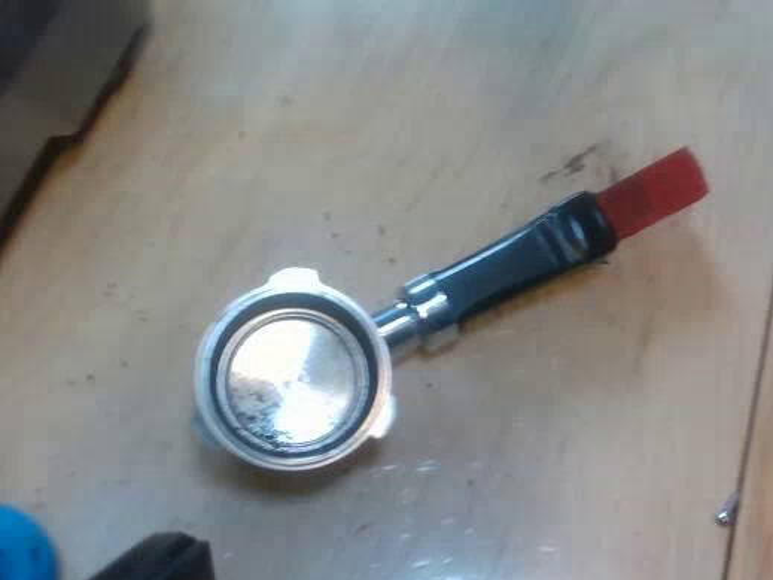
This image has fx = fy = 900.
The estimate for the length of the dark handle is 6.9 cm.
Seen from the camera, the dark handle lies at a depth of 34.1 cm.
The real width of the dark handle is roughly 2.1 cm.
